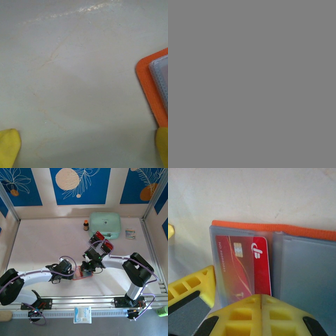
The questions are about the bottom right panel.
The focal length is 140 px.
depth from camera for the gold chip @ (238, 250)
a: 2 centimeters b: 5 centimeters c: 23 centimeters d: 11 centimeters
d
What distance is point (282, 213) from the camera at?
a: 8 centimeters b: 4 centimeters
a
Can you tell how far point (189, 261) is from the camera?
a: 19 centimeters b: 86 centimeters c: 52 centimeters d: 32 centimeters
a
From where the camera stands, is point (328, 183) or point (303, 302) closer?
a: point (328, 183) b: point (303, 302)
a
